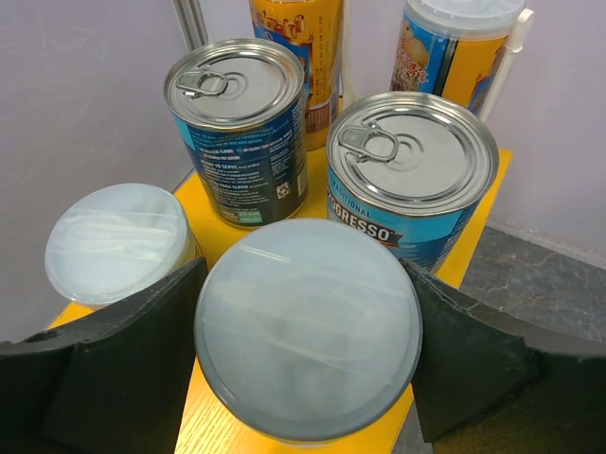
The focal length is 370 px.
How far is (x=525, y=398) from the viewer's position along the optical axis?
0.06 metres

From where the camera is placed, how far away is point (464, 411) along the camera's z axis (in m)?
0.08

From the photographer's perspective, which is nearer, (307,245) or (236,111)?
(307,245)

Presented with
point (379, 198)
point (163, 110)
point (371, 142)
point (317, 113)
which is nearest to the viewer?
point (379, 198)

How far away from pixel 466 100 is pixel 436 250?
102 millimetres

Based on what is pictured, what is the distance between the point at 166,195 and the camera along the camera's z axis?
21.1 cm

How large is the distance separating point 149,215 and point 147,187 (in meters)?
0.02

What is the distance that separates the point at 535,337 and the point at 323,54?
238 mm

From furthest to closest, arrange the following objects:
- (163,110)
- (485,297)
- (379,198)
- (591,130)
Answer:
(163,110) > (485,297) > (591,130) > (379,198)

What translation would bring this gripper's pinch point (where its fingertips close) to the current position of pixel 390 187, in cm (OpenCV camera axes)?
(4.4, -3.6, 2.9)

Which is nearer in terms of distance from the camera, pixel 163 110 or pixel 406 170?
pixel 406 170

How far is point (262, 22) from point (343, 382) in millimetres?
233

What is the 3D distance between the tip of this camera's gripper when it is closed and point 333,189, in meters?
0.06

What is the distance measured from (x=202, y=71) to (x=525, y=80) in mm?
430

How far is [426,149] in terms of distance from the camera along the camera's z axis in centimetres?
19.0

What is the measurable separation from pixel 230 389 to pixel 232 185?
0.16m

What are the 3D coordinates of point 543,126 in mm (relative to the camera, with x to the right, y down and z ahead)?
(330, -139, 500)

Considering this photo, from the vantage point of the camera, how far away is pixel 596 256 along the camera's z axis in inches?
24.82

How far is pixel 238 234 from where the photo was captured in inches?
11.57

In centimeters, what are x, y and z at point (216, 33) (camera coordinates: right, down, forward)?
(-16.2, -36.4, 68.7)

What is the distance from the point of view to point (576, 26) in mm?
404

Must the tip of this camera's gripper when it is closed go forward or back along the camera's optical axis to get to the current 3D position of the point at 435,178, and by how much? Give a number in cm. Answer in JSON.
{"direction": "forward", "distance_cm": 3.0}

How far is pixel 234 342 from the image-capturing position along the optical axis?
0.345 feet

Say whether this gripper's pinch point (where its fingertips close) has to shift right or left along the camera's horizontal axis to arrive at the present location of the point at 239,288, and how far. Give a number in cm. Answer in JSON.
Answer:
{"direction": "left", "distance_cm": 1.8}

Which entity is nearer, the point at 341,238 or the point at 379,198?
the point at 341,238

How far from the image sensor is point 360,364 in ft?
0.33

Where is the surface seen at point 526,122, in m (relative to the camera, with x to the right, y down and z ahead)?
(0.310, -0.147, 0.507)
